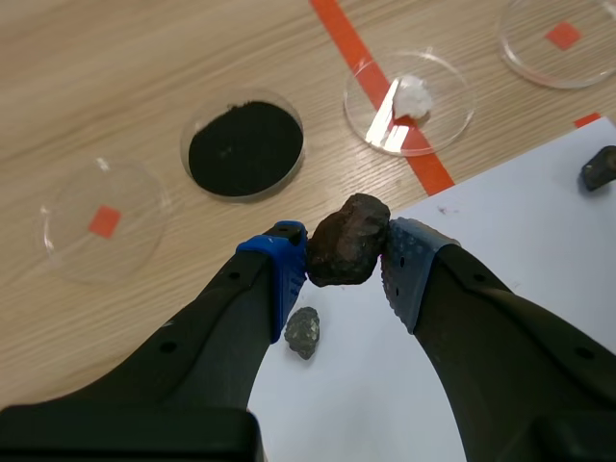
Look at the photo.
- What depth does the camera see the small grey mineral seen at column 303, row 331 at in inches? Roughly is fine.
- 8 inches.
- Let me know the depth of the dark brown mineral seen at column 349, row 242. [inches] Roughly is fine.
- 5 inches.
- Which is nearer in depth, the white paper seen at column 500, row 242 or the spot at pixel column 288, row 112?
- The white paper seen at column 500, row 242.
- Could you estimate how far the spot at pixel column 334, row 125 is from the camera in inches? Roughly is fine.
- 11 inches.
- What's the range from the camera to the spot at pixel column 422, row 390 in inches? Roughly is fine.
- 8 inches.
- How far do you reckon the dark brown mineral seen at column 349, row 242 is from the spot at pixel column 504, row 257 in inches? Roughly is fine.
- 6 inches.
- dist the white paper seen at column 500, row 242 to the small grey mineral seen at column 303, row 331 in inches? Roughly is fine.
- 5 inches.
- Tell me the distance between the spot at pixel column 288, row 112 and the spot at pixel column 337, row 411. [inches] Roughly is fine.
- 8 inches.
